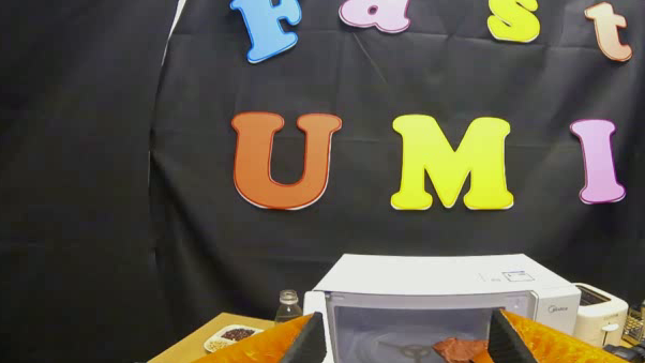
[request] Which one is closer up, the point at (629, 187) or the point at (174, 49)?
[reply] The point at (629, 187).
[request] Depth estimate for the point at (582, 359), please. In cm, please. Round it.
[reply] About 7 cm.
[request] I want to know how far the point at (507, 188) is from the camera. In cm, please. Round it.
[reply] About 81 cm.
